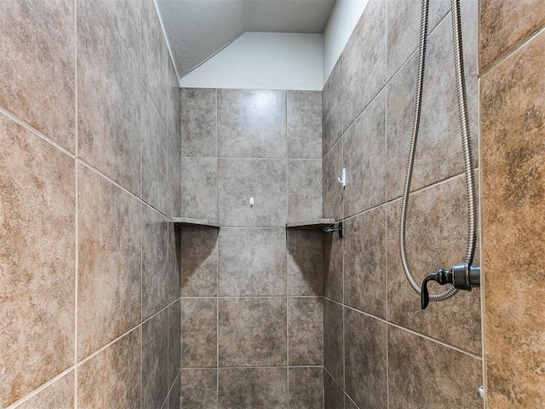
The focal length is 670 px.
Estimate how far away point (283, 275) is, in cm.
303.3
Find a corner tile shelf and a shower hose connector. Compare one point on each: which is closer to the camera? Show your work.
Corner tile shelf: at (311, 224), depth ≈ 271.2 cm
Shower hose connector: at (453, 278), depth ≈ 118.6 cm
Depths: 118.6 < 271.2
Closer: shower hose connector
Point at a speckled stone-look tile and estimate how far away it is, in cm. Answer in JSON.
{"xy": [106, 261], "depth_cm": 156.7}
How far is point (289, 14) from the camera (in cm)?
291.7
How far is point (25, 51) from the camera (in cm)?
117.0
